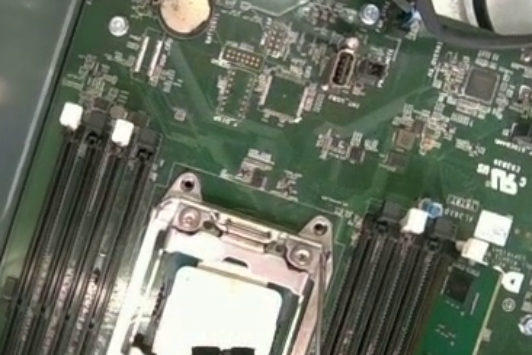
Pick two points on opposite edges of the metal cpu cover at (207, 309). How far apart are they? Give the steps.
Real size ≈ 7.6 cm
Opposite edges: (128, 285), (309, 342)
Size in the image = √((309 - 128)² + (342 - 285)²) = 190 px
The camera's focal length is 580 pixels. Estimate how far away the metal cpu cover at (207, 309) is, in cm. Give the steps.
Distance from the camera = focal length · real size / size in the image = 580 · 7.6 / 190 = 23.2 cm
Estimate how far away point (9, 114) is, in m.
0.20
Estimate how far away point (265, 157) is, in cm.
23.2
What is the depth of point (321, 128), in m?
0.23
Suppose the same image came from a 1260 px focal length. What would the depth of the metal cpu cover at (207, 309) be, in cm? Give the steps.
Distance from the camera = focal length · real size / size in the image = 1260 · 7.6 / 190 = 50.4 cm
